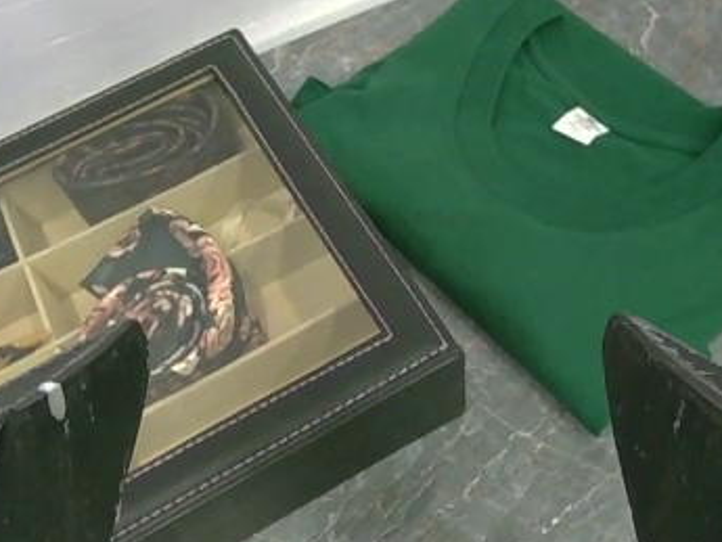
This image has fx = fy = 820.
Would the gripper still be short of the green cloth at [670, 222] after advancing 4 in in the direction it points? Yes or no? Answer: yes
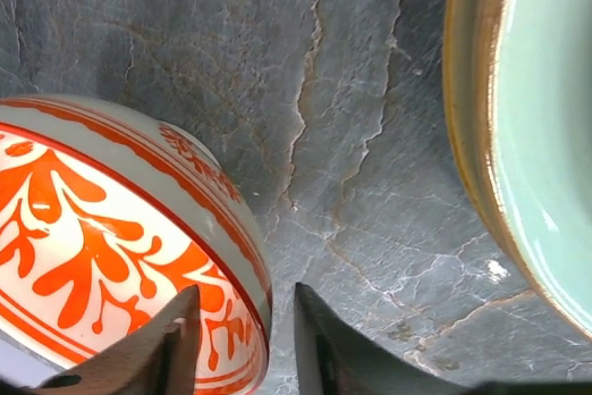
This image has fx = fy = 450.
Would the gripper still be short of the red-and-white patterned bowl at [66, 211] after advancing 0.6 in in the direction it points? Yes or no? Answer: yes
